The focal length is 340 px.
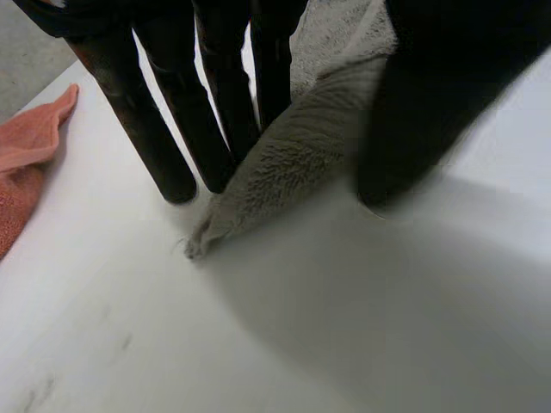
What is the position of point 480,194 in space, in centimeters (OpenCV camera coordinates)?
(7.3, -0.5, 11.9)

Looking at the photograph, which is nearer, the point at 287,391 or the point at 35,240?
the point at 287,391

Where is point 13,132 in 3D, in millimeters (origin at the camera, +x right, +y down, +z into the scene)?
(-289, -84, 368)

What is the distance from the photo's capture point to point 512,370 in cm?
8.8

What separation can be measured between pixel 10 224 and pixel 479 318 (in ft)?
0.896

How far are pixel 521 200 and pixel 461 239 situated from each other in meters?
0.025

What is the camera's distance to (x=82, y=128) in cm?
30.6

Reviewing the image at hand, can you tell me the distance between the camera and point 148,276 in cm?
14.9

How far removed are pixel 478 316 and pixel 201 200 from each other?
124 mm

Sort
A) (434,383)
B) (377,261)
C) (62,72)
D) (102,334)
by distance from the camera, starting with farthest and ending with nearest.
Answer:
(62,72), (102,334), (377,261), (434,383)

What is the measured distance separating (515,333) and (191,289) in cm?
10.8

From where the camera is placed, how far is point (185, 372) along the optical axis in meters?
0.115

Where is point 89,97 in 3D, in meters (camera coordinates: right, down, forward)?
(-0.197, -0.118, 0.355)

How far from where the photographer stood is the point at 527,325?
93 millimetres

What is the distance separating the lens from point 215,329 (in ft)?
0.394

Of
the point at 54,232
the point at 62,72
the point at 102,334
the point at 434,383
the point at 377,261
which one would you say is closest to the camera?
the point at 434,383

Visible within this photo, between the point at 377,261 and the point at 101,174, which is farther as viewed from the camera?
the point at 101,174

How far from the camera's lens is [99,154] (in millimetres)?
253

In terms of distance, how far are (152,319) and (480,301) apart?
11.6cm

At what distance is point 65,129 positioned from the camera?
0.328m

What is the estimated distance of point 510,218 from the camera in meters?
0.112

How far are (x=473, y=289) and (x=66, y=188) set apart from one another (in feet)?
0.850
